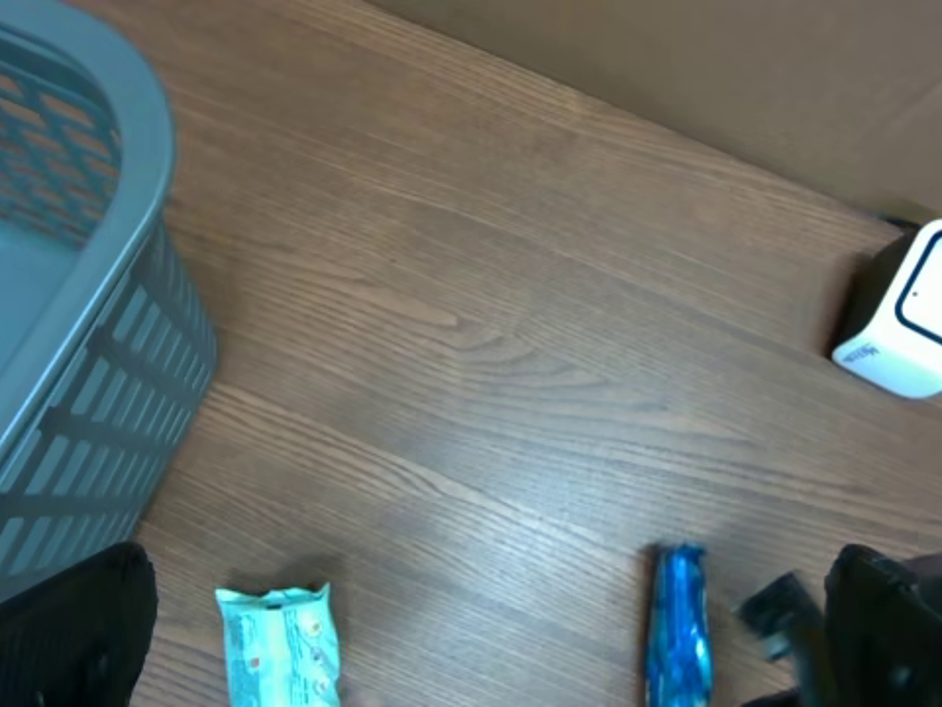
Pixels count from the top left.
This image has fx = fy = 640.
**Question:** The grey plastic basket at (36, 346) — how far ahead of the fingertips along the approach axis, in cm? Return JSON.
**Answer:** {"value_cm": 12.2}

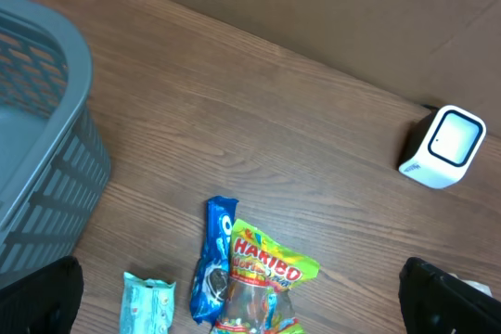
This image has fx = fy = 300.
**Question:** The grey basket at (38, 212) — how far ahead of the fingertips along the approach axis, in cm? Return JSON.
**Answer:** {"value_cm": 16.1}

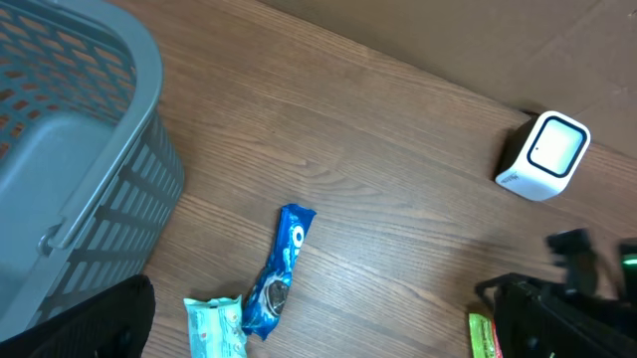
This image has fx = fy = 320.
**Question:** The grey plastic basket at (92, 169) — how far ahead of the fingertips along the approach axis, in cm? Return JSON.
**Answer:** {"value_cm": 12.5}

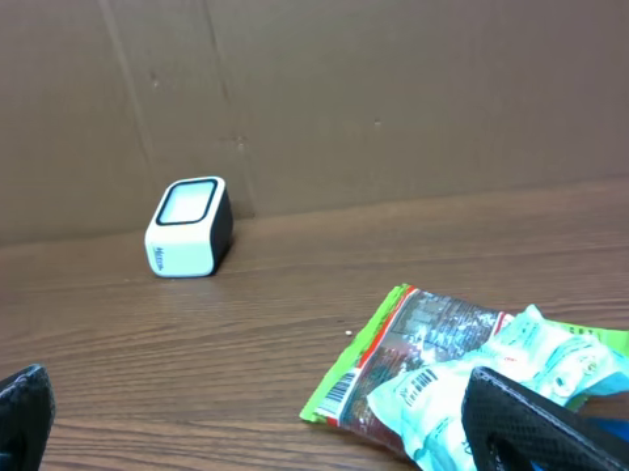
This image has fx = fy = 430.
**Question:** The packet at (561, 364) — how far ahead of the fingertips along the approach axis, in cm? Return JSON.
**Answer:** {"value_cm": 10.4}

